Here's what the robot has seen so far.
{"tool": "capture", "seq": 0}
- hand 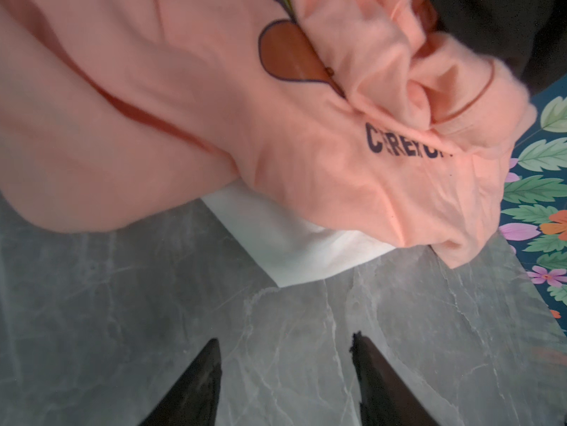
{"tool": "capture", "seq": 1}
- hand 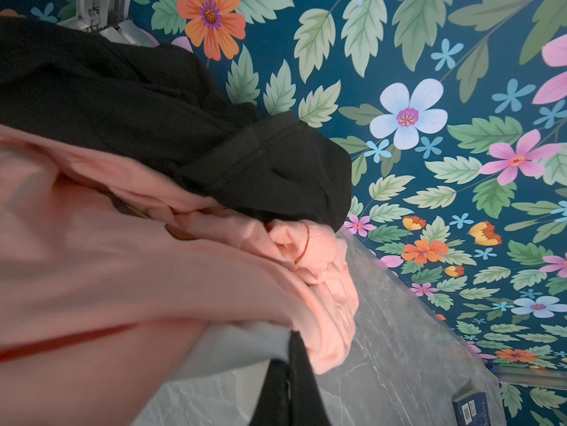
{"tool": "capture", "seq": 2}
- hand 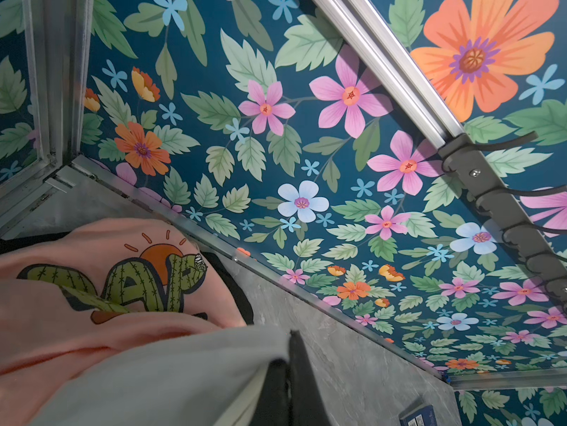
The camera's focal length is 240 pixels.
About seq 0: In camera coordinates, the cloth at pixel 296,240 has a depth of 124 mm.
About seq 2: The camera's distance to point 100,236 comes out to 305 mm.
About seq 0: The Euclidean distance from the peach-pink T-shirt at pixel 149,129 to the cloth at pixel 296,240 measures 78 mm.
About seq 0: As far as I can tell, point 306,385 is 135 mm from the camera.
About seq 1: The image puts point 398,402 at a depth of 380 mm.
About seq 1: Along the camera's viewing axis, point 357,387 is 337 mm out.
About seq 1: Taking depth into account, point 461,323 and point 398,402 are 358 mm apart.
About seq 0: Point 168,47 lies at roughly 82 mm from the camera.
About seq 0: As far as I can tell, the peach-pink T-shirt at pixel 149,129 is 83 mm from the camera.
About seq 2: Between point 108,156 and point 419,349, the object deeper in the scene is point 419,349.
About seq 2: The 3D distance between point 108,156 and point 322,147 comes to 355 mm.
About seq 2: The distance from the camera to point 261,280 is 495 mm.
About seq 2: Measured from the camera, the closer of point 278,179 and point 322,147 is point 322,147.
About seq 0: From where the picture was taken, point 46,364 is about 86 mm away.
